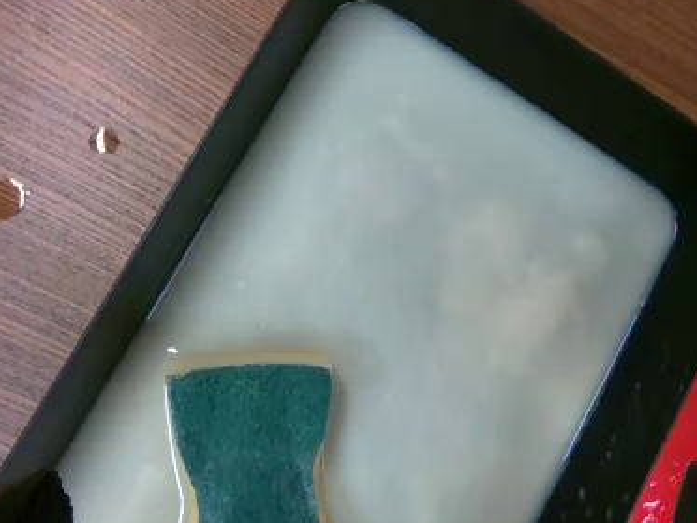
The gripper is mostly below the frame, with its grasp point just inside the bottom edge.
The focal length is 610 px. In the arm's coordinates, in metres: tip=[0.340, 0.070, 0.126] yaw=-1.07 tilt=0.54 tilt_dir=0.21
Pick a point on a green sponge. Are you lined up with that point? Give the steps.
Green sponge: pixel (250, 405)
Going straight down, the gripper lands at: (314, 405)
Error right in the picture ≈ -0.021 m
Error up in the picture ≈ 0.000 m
Picture right, in the arm's axes = (cos(yaw), sin(yaw)) = (cos(-1.07), sin(-1.07)) = (0.480, -0.877)
Picture up, in the arm's axes = (-sin(yaw), cos(yaw)) = (0.877, 0.480)
Move = error right × picture right + error up × picture up = -0.021 × (0.480, -0.877) + 0.000 × (0.877, 0.480) = (-0.010, 0.018) m
New position = tip + move = (0.340, 0.070) + (-0.010, 0.018) = (0.330, 0.088) m
Distance to move = √((-0.010)² + 0.018²) = 0.021 m
Lined up (within 0.02 m)? 0.021 ≥ 0.02, so no
